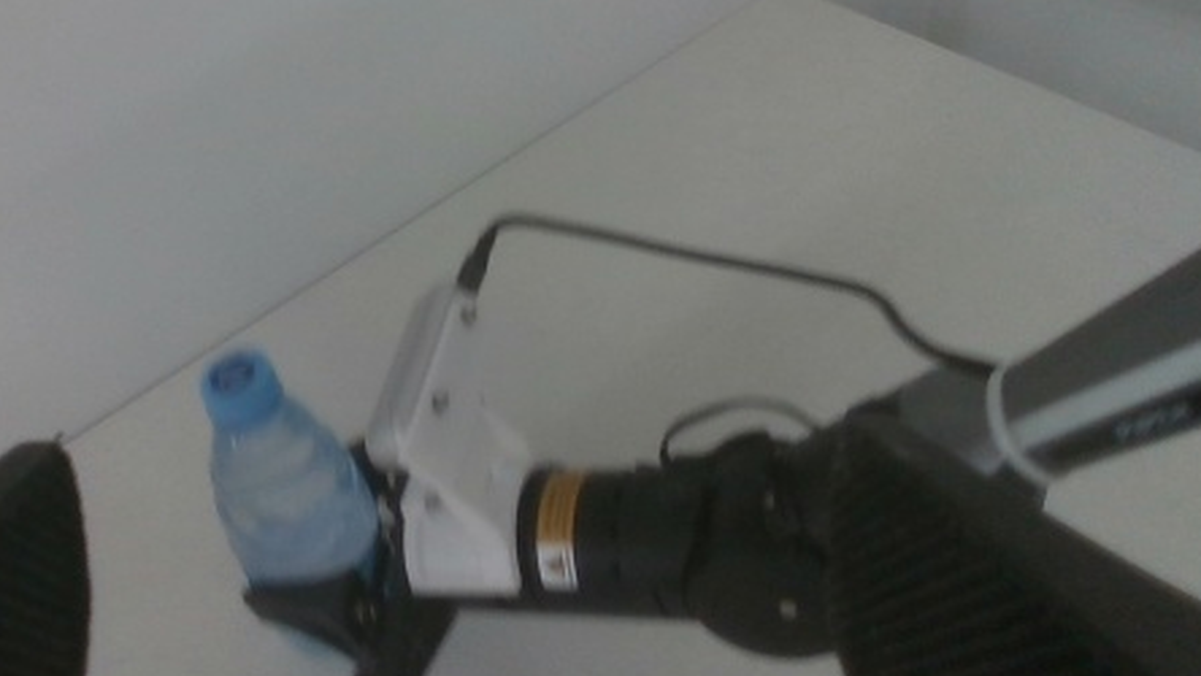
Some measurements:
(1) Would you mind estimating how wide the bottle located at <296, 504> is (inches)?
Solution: That'd be about 2.1 in.
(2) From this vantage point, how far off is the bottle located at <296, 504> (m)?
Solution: 0.496 m, roughly.
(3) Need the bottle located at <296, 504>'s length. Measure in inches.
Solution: I'd put the bottle located at <296, 504> at 4.0 in.
